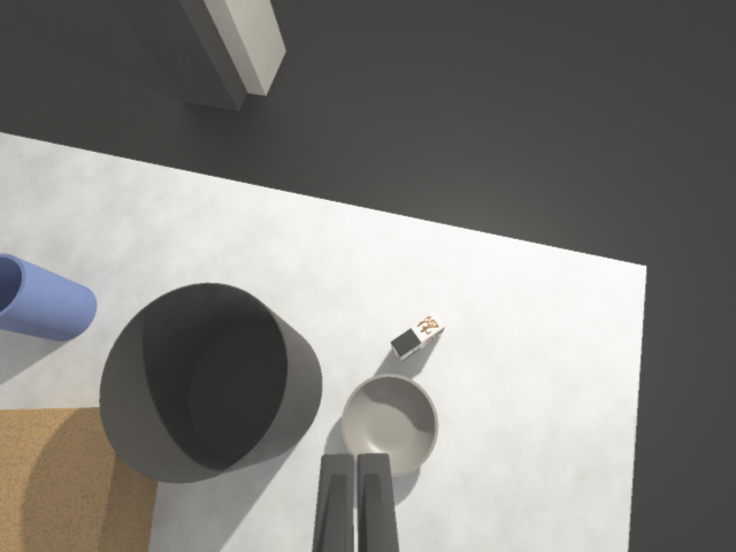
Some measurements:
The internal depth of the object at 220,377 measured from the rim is 13.1 cm.
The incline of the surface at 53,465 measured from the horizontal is 0°.
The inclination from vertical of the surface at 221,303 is 0°.
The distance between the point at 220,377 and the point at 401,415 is 20.0 cm.
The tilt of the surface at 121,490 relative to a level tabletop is 90°.
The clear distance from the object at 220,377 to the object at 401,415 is 2.9 cm.
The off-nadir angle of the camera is 20°.
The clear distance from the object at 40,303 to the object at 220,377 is 14.4 cm.
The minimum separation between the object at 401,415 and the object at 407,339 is 1.6 cm.
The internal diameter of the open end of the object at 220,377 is 14.6 cm.
